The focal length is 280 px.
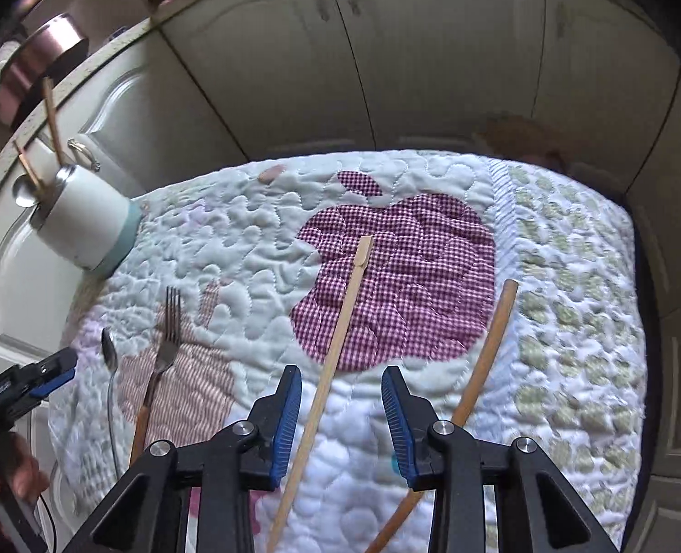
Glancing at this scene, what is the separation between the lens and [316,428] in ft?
0.43

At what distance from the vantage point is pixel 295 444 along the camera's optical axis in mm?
131

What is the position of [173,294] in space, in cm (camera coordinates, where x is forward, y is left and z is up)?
(19.7, 13.3, -1.2)

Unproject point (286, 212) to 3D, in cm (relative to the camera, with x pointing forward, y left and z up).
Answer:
(20.0, 3.9, 4.7)

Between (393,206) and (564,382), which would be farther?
(393,206)

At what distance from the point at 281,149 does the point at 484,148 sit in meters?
0.65

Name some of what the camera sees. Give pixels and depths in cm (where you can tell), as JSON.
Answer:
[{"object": "pot", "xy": [45, 48]}, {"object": "rounder wooden chopstick", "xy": [488, 354], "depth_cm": 12.6}, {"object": "holder", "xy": [89, 226]}, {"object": "spoon", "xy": [108, 349], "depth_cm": 19.1}, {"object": "flat pale chopstick", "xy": [333, 367], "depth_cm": 14.5}, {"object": "fork", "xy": [169, 344], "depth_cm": 18.0}]

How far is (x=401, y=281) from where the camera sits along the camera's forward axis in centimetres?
16.0

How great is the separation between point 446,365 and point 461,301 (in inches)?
1.42

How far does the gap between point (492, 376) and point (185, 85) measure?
36.11 inches

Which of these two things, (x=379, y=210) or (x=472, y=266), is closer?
(x=472, y=266)

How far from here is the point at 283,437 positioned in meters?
0.08

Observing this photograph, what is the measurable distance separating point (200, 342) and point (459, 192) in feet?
0.67

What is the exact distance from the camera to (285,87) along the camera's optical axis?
64.4 centimetres

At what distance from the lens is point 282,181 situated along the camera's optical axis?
0.692 feet

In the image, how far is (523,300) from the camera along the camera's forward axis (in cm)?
13.5

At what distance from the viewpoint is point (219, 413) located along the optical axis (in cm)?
14.9

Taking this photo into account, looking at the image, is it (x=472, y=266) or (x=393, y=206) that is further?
(x=393, y=206)
